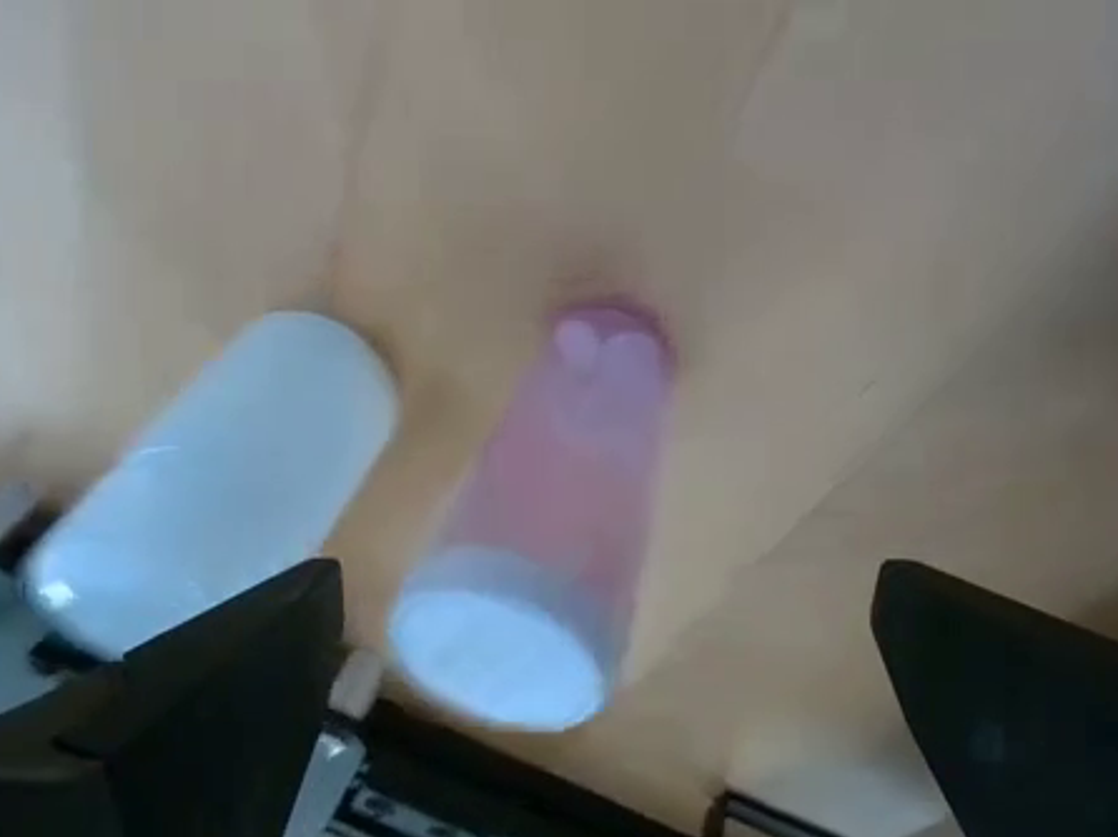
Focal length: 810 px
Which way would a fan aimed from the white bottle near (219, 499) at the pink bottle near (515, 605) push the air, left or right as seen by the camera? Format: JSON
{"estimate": "right"}

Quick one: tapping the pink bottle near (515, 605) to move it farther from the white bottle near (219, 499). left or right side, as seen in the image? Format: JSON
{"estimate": "left"}

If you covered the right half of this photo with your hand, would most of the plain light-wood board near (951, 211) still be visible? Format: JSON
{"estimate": "no"}

